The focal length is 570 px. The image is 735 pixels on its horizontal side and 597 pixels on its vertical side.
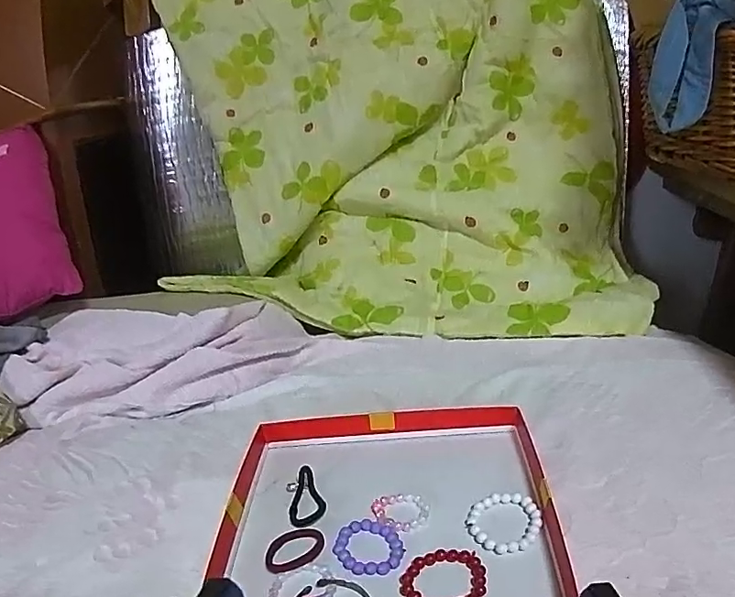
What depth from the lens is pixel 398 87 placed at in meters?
0.974

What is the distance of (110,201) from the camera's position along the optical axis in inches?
44.58

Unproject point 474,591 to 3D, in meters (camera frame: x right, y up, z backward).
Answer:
(0.075, -0.206, -0.353)

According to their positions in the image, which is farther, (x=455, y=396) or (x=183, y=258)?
(x=183, y=258)

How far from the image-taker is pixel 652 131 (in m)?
0.807

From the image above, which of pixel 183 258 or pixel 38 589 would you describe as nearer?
pixel 38 589

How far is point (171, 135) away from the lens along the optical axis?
115.4cm

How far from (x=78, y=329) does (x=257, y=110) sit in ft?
1.723

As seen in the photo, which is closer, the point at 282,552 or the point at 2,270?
the point at 282,552

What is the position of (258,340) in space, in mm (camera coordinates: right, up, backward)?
(-152, -55, -778)

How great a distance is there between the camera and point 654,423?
550mm

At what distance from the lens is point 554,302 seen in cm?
84.1

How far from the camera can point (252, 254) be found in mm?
1066

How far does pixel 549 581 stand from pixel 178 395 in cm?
53.5

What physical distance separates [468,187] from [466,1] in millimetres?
369

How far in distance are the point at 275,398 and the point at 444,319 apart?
29.2 cm

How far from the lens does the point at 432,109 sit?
3.294 ft
